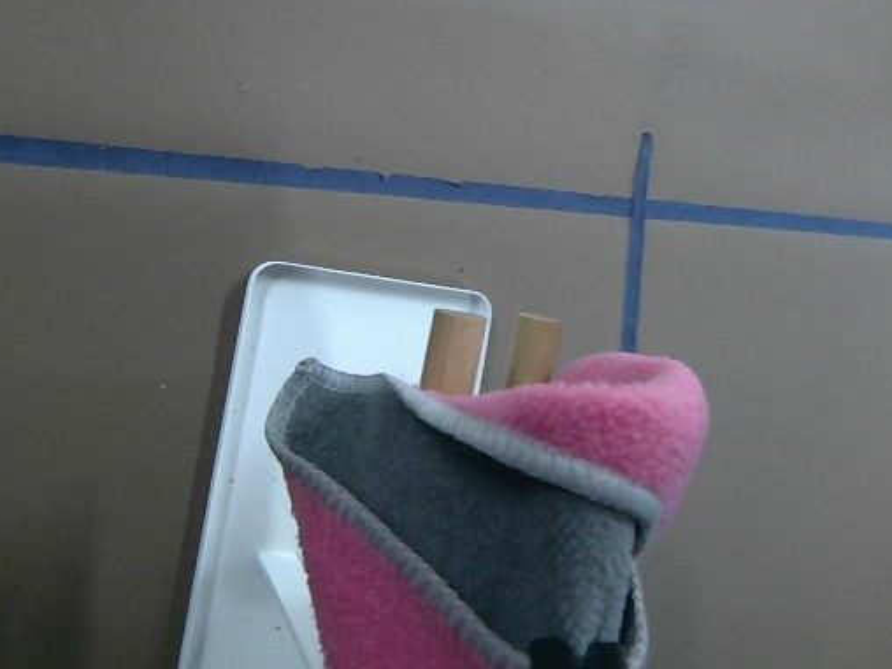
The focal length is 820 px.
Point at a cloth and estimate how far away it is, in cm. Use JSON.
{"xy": [474, 529], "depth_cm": 16.6}
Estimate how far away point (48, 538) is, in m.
0.300
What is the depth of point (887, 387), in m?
0.507
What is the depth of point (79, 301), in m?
0.301
